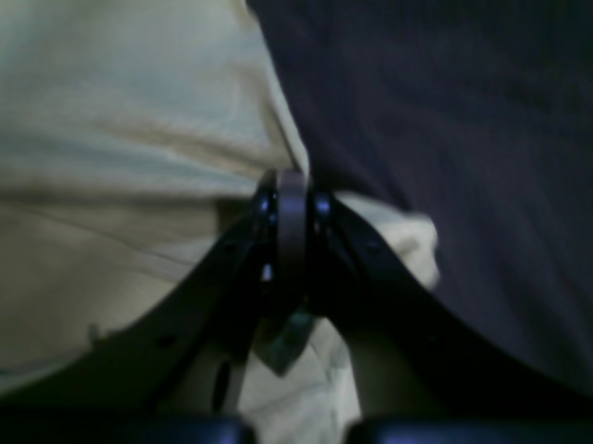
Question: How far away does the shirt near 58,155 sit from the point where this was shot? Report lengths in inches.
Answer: Approximately 5.8 inches.

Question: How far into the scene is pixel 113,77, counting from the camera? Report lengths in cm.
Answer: Looks like 14.7 centimeters.

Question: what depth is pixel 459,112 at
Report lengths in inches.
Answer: Estimated at 6.6 inches.

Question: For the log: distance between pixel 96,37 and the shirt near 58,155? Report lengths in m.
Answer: That's roughly 0.053 meters.

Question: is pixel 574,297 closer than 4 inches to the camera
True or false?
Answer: false

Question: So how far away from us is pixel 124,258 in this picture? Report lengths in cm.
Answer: Pixel 124,258 sits about 14.8 centimeters away.

